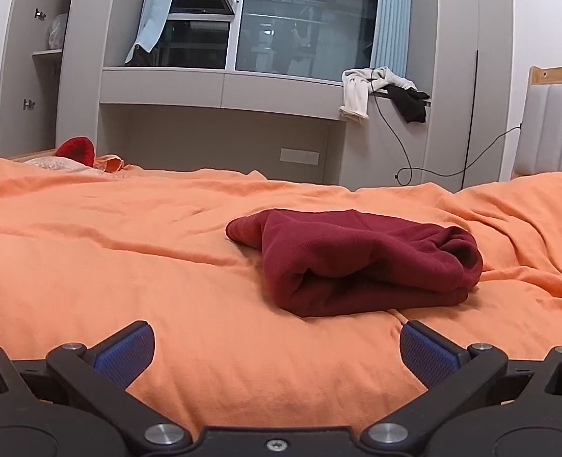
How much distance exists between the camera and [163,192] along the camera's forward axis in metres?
0.664

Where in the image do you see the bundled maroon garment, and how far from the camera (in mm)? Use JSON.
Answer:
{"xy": [362, 265], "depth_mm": 311}

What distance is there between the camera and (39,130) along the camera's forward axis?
81.20 inches

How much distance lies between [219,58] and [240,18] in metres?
0.340

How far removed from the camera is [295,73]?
2.678 metres

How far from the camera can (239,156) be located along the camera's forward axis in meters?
2.486

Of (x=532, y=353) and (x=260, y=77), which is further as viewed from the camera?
(x=260, y=77)

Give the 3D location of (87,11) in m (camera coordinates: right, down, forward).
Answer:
(-1.109, -1.246, 1.730)

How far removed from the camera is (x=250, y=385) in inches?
8.31

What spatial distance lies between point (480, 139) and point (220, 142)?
163.8cm

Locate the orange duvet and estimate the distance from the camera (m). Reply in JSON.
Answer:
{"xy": [43, 248], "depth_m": 0.317}

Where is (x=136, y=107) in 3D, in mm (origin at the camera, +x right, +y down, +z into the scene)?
(-974, -813, 2357)

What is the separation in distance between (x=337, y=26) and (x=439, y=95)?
115.4cm

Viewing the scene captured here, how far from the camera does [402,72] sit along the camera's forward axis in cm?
230.1

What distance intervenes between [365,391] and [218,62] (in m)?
2.727

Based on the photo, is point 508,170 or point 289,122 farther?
point 289,122

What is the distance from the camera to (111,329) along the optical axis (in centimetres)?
22.1

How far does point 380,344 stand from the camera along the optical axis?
262 millimetres

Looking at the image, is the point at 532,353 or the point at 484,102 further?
the point at 484,102
